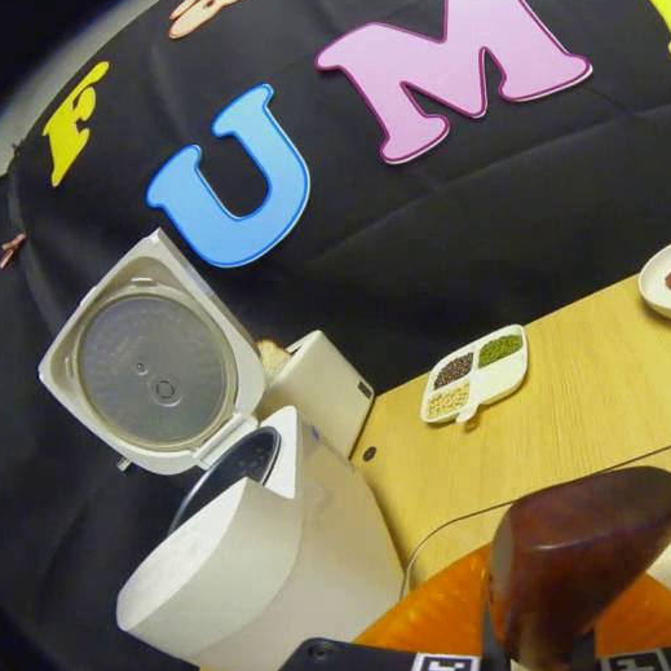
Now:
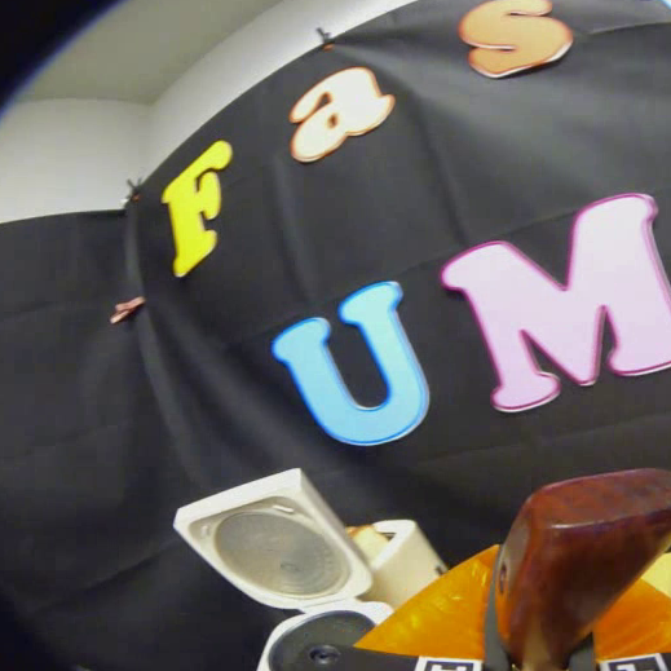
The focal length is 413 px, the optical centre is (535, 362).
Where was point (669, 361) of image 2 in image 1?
[561, 83]
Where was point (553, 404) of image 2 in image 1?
[446, 143]
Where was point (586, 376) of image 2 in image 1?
[476, 109]
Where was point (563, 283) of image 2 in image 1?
[439, 38]
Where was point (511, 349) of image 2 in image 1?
[393, 101]
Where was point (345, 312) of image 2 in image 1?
[217, 127]
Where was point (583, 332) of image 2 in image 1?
[467, 73]
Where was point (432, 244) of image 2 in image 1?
[304, 47]
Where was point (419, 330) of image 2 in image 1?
[295, 118]
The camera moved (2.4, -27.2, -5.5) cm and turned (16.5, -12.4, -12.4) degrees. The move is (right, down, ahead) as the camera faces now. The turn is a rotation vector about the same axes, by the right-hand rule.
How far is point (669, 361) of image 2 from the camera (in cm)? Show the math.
Match in image 1: (561, 83)
Lens distortion: too large to triangulate
Depth: about 62.2 cm
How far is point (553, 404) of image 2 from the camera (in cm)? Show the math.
Match in image 1: (446, 143)
Lens distortion: too large to triangulate
Depth: about 66.5 cm
